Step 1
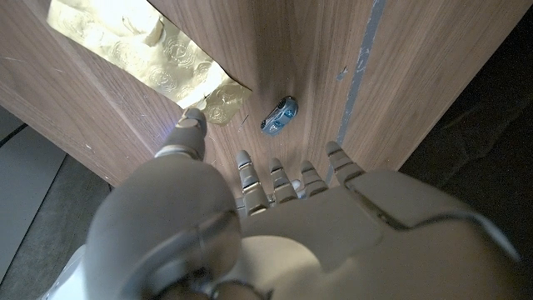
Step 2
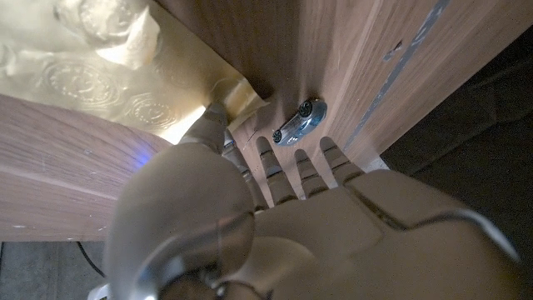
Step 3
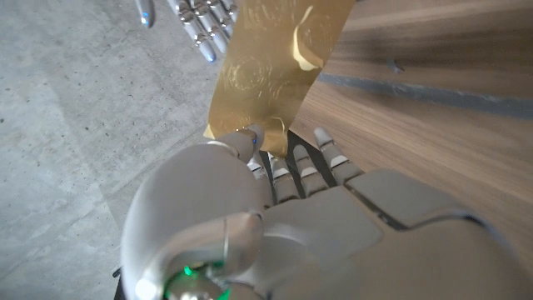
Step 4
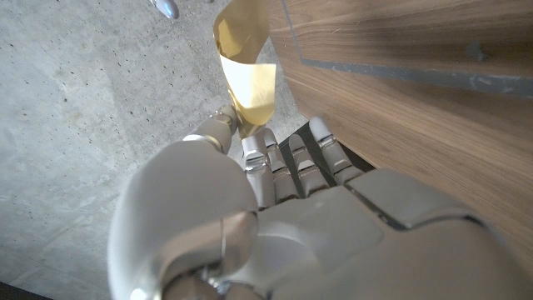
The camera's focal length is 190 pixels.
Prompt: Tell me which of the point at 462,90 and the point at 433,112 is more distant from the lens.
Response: the point at 433,112

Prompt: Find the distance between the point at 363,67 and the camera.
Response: 34.2 cm

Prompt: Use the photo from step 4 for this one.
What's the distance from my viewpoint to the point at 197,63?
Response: 69.5 cm

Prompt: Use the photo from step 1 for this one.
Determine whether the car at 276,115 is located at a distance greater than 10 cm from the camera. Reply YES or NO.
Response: YES

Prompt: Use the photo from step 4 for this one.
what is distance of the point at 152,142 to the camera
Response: 77.1 cm

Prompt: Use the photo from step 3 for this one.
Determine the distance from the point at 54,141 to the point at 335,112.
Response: 89.1 cm

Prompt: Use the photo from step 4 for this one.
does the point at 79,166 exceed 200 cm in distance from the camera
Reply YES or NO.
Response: NO

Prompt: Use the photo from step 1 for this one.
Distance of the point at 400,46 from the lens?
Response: 28.0 cm

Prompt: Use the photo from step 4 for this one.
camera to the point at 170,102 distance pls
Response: 72.8 cm

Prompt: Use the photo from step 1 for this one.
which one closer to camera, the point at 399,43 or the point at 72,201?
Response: the point at 399,43

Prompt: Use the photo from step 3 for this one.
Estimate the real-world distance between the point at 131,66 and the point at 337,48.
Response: 67.8 cm

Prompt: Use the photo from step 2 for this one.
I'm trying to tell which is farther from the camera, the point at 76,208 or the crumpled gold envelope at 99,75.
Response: the point at 76,208

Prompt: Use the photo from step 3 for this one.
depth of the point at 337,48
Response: 27.6 cm

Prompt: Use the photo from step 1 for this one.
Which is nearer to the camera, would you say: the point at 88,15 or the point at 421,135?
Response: the point at 88,15

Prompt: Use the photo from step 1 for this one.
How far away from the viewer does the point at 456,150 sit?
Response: 44.1 cm

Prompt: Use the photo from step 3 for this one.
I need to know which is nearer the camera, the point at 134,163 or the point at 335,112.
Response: the point at 335,112

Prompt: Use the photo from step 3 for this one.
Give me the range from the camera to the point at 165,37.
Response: 63.8 cm

